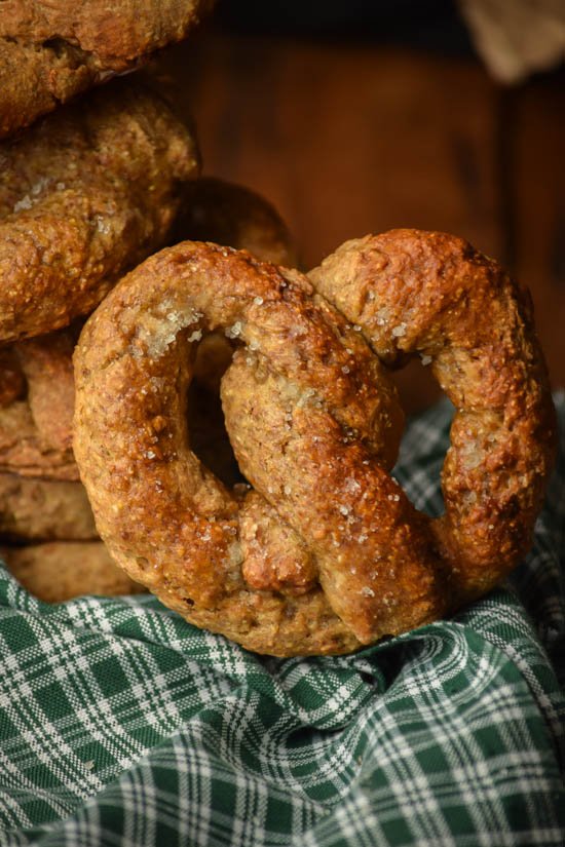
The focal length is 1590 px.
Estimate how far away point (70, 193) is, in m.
0.377
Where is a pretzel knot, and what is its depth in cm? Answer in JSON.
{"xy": [313, 435], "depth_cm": 36.1}
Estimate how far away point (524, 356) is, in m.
0.375
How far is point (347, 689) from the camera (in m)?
0.381
